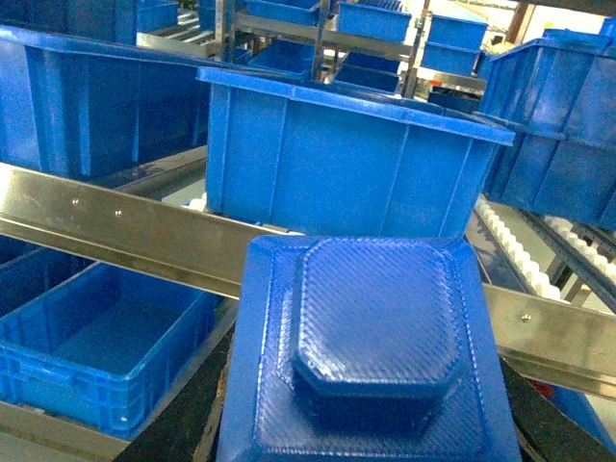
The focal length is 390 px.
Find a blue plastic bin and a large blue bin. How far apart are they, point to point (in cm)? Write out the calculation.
Blue plastic bin: pixel (364, 360), depth ≈ 6.0 cm
Large blue bin: pixel (110, 28), depth ≈ 92.4 cm
Difference across the image ≈ 72.6 cm
Depth difference = 92.4 - 6.0 = 86.4 cm
Total distance = sqrt(difference across the image^2 + depth difference^2) = sqrt(72.6^2 + 86.4^2) = 112.9 cm
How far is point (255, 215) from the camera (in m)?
0.480
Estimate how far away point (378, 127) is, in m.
0.420
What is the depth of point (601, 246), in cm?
81.1
